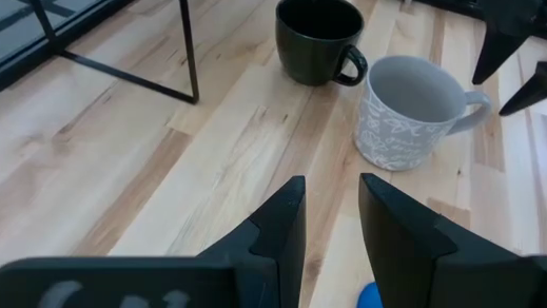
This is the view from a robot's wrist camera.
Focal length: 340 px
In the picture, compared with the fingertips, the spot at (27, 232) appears lower.
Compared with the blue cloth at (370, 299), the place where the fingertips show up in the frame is higher.
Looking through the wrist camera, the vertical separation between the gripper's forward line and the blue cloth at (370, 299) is 18 centimeters down.
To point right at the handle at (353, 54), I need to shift 5 centimeters right and 0 centimeters up.
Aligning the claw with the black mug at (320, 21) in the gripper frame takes 2 centimeters right and 4 centimeters up.
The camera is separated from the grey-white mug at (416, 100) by 40 centimeters.
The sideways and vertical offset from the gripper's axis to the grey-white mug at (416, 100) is 13 centimeters right and 5 centimeters down.
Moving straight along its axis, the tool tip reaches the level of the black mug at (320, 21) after 40 centimeters.
